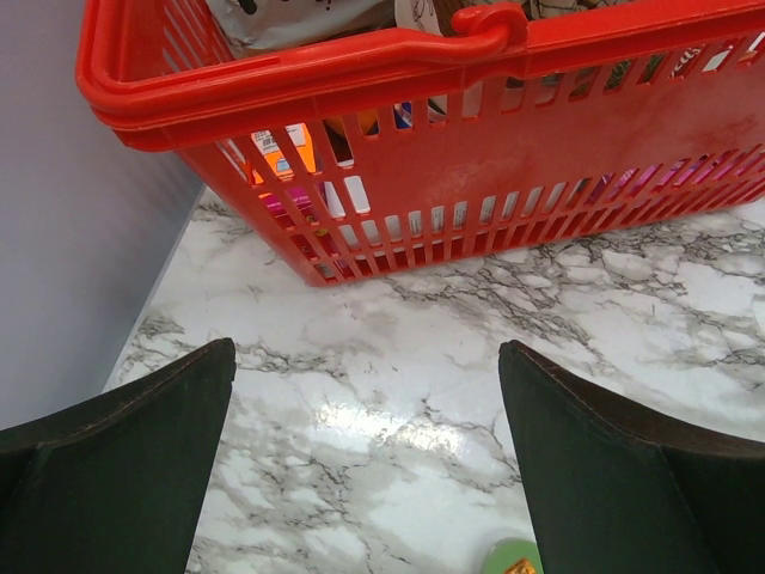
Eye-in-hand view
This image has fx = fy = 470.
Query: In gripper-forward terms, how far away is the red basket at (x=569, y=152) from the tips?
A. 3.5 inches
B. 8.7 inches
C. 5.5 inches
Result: C.
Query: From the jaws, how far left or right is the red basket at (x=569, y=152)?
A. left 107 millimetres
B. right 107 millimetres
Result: B.
